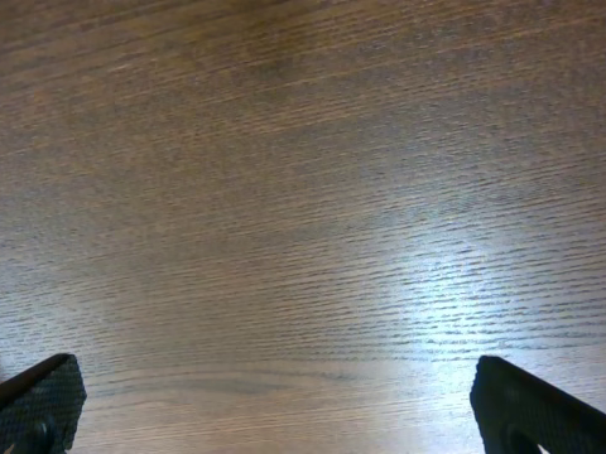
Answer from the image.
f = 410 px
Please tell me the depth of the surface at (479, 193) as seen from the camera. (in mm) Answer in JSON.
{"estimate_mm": 167}

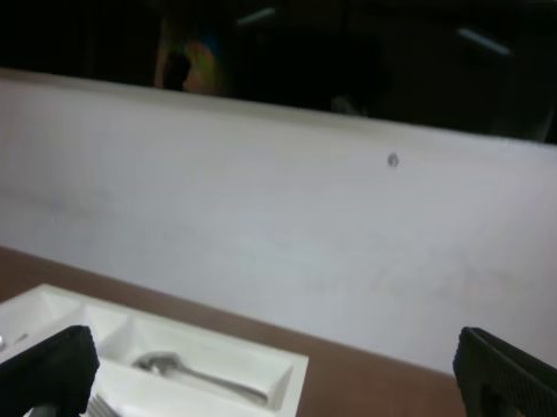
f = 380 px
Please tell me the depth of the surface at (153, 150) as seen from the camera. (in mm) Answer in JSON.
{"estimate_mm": 711}

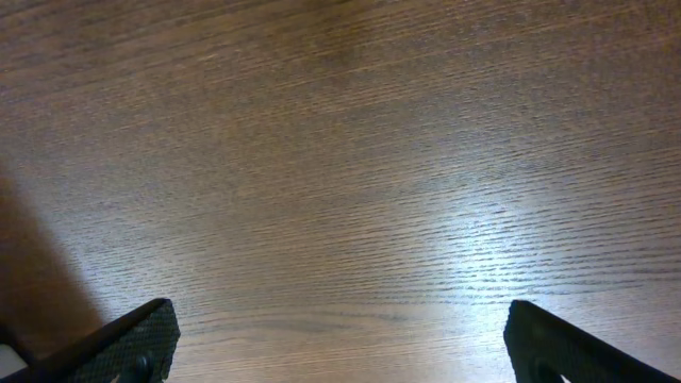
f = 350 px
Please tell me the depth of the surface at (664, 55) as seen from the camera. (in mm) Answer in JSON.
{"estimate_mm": 139}

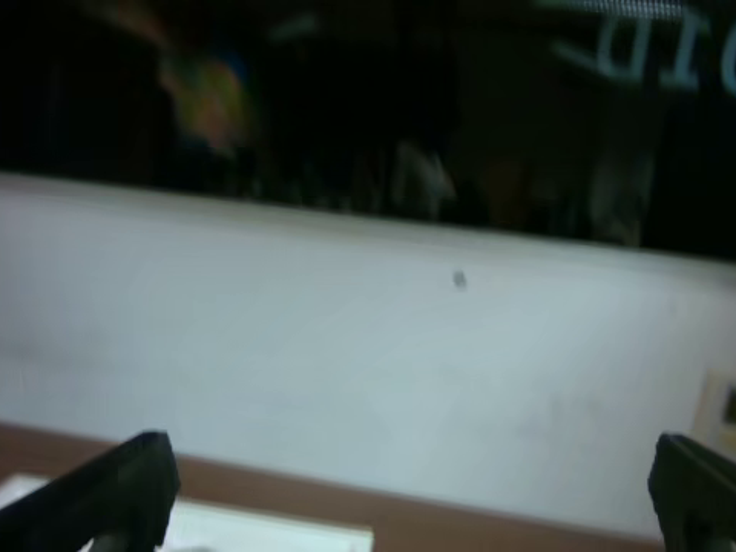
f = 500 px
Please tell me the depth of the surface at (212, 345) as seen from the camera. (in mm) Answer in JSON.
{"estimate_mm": 752}

